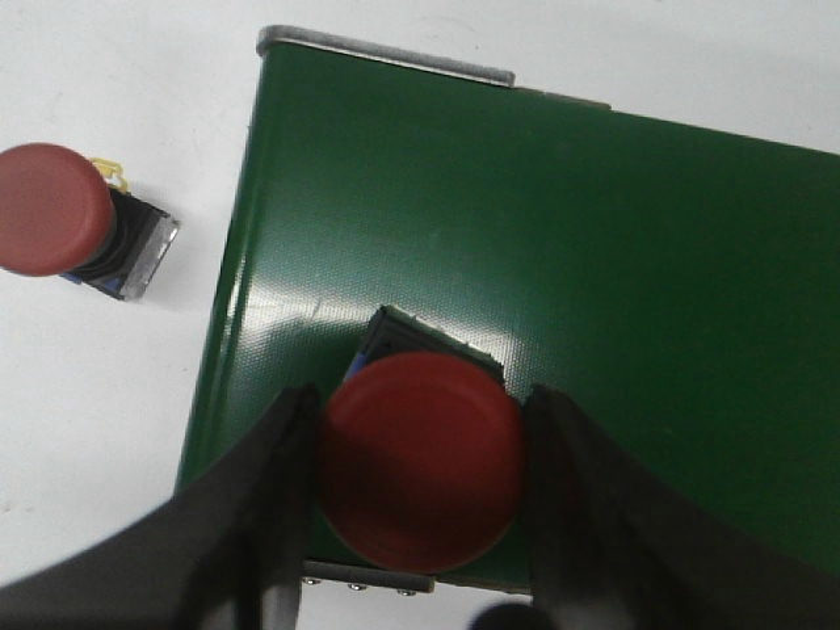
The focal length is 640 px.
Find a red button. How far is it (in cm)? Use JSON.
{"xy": [57, 209], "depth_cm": 18.1}
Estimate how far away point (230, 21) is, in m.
0.270
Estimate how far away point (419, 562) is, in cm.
11.8
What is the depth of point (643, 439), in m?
0.198
